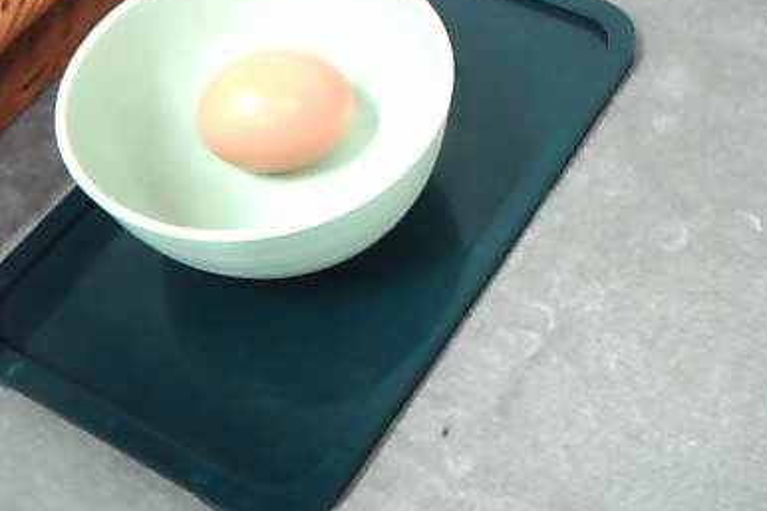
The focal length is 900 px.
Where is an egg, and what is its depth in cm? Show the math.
Location: (275, 110)
Edges: (207, 145), (344, 77)
Size in pixels = sqrt((344 - 207)^2 + (145 - 77)^2) = 153 px
Real size: about 5.8 cm
Distance from the camera = focal length * real size / size in pixels = 900 * 5.8 / 153 = 34.1 cm
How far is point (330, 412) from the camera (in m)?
0.31
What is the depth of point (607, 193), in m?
0.35
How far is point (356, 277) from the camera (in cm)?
33.6
